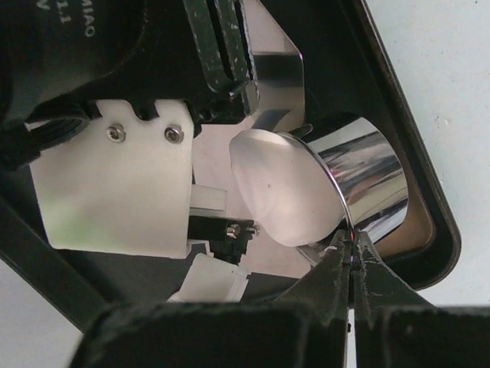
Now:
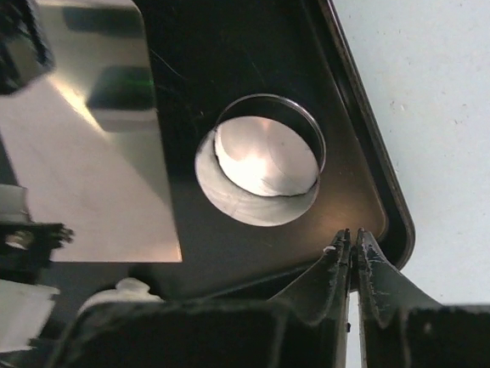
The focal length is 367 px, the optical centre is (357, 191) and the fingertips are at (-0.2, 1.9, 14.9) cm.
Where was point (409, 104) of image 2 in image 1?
[453, 118]
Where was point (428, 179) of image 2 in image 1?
[473, 189]
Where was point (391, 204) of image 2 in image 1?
[437, 213]
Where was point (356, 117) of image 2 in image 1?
[402, 132]
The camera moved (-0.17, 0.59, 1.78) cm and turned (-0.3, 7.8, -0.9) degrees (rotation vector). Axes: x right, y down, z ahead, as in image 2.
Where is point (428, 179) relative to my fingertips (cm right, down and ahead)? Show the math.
In image 1: (473, 189)
Lens distortion: small, but the shift is too small to rely on once the turn is undone
Depth by eye ~ 24.4 cm
Right of the camera = (x - centre x) * depth / focal length = (428 - 357) * 24.4 / 367 = 4.7 cm
Down from the camera = (y - centre y) * depth / focal length = (179 - 191) * 24.4 / 367 = -0.8 cm
Offset = (right, down, depth) - fingertips = (4.7, -0.8, 24.4) - (-0.2, 1.9, 14.9) = (4.9, -2.7, 9.5) cm
Is that point where the fingertips would close? no
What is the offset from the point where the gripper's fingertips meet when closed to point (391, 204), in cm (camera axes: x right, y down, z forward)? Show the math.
In image 1: (437, 213)
Lens distortion: small
Corrected for the turn = (437, 213) rotated by (0.3, -7.8, 0.9) degrees = (386, 211)
Parallax in y = 211 - 204 = 7 px, too small to triangulate
Depth by eye ~ 23.8 cm
Right of the camera = (x - centre x) * depth / focal length = (391 - 357) * 23.8 / 367 = 2.2 cm
Down from the camera = (y - centre y) * depth / focal length = (204 - 191) * 23.8 / 367 = 0.8 cm
Offset = (right, down, depth) - fingertips = (2.2, 0.8, 23.8) - (-0.2, 1.9, 14.9) = (2.4, -1.1, 8.9) cm
Is that point where the fingertips would close? no
